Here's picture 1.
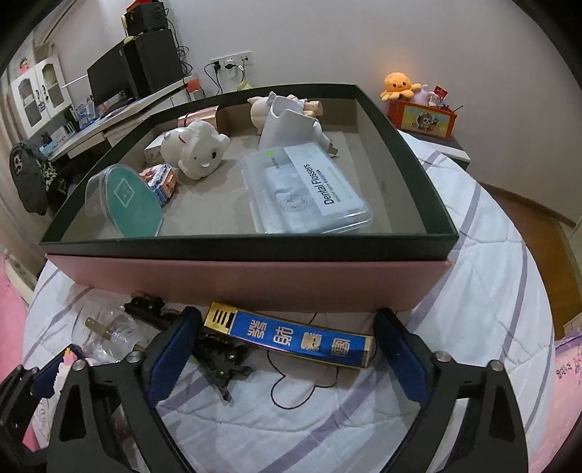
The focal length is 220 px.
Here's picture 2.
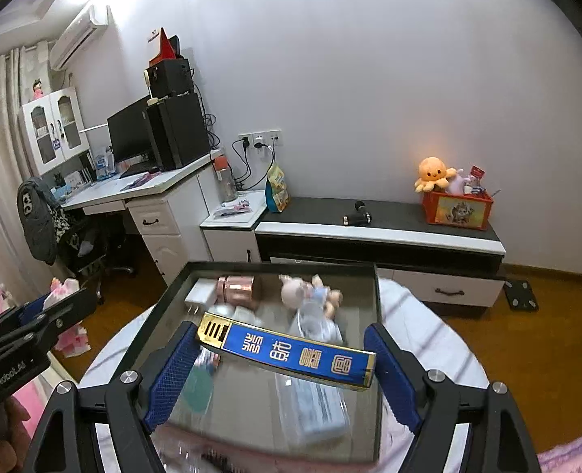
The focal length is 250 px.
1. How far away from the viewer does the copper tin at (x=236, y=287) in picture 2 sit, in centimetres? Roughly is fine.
It's roughly 33 centimeters from the lens.
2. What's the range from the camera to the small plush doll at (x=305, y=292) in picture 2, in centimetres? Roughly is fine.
The depth is 30 centimeters.
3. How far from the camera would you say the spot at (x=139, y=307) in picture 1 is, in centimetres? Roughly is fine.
Its depth is about 12 centimeters.
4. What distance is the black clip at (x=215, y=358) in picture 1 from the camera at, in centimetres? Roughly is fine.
The camera is 10 centimeters from the black clip at (x=215, y=358) in picture 1.
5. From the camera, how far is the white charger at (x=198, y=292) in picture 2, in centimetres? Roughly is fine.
Looks like 35 centimeters.
